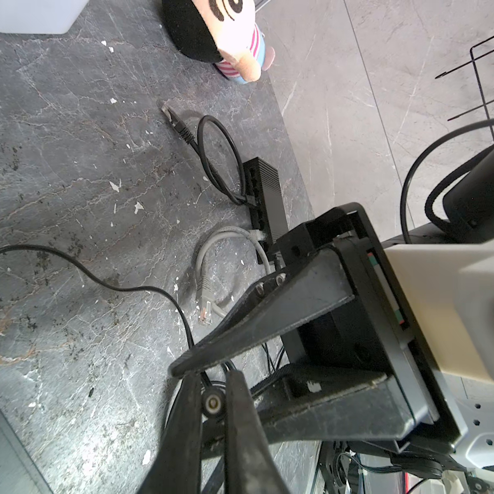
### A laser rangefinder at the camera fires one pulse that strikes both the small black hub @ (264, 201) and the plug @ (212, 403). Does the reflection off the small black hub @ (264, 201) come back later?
yes

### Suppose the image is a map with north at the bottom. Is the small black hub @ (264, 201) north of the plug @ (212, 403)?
no

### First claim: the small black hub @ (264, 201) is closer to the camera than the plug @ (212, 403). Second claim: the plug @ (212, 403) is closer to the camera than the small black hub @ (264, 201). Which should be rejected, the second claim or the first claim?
the first claim

